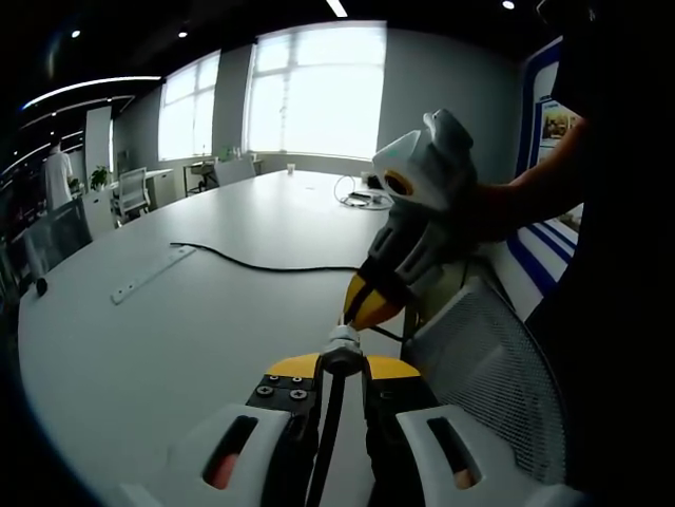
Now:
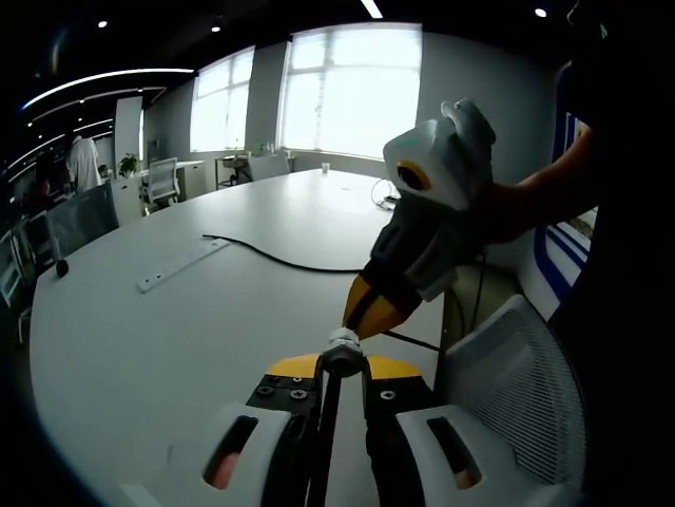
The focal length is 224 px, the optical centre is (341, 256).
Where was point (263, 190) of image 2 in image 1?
[230, 195]
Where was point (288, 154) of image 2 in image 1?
[254, 157]
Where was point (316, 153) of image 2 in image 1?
[282, 155]
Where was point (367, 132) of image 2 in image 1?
[332, 131]
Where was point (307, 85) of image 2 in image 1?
[271, 86]
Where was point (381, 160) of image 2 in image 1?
[344, 157]
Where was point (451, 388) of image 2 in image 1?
hidden
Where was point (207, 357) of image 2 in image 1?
[182, 361]
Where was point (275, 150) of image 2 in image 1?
[242, 154]
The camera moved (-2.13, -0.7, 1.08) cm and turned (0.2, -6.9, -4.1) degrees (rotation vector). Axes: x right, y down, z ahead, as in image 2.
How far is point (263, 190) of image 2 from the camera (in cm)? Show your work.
In image 1: (230, 195)
Lens distortion: too large to triangulate
Estimated depth ≈ 113.2 cm
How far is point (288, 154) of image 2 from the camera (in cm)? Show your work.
In image 1: (254, 157)
Lens distortion: too large to triangulate
Estimated depth ≈ 271.3 cm
